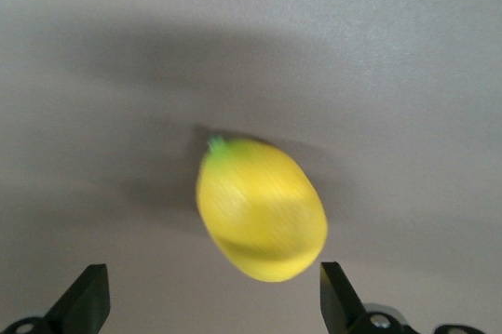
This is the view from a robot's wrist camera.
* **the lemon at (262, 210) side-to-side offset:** Right by 20 millimeters
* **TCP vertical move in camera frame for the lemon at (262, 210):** Up
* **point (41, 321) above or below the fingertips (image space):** Below
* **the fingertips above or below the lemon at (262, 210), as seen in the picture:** Below
